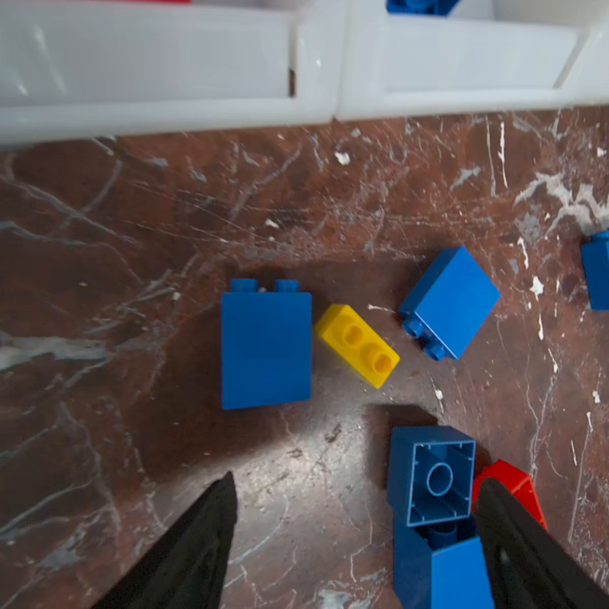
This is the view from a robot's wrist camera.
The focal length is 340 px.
> What movement along the gripper's own three axes takes its tips to the yellow brick at <356, 345>?
Shift 0 millimetres to the right, 17 millimetres up and 45 millimetres forward.
